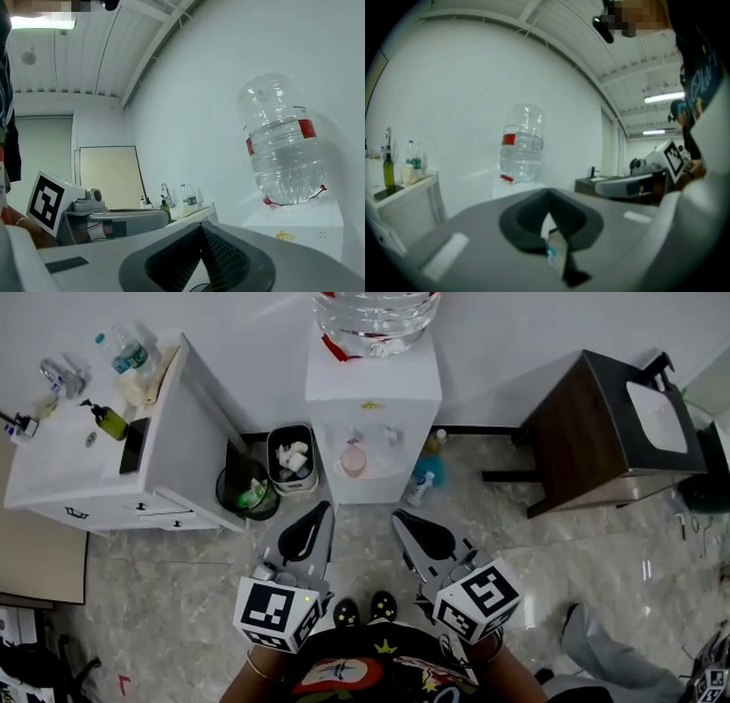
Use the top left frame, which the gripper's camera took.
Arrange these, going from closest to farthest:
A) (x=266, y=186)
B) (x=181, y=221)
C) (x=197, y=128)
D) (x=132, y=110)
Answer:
(x=266, y=186), (x=181, y=221), (x=197, y=128), (x=132, y=110)

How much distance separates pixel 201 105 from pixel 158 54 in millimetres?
1252

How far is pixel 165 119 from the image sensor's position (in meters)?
1.328

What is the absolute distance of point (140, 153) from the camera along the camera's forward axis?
185.9 centimetres

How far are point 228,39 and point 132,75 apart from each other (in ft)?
5.332

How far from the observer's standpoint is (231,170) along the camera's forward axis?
73.0cm

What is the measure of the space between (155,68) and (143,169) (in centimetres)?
137.9

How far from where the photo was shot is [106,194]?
5.096 ft

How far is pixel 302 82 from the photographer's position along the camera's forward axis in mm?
423

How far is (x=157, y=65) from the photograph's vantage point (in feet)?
5.169

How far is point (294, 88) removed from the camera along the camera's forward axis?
30.9 cm

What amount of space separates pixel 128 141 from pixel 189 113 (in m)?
1.409

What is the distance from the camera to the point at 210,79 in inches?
34.82

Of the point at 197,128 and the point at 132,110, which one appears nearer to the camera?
the point at 197,128

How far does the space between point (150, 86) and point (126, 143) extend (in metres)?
0.965

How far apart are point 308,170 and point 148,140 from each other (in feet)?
5.324

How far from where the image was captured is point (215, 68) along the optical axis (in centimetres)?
84.9

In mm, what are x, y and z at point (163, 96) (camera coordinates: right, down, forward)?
(-217, -548, 1395)

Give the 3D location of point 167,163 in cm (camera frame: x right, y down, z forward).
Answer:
(-15.1, 17.3, 128.3)

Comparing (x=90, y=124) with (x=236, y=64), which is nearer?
(x=236, y=64)

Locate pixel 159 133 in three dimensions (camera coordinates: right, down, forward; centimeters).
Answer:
(-26.0, -13.7, 143.4)

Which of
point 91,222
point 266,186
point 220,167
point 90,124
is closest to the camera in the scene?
point 91,222

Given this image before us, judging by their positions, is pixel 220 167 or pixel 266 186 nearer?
pixel 266 186
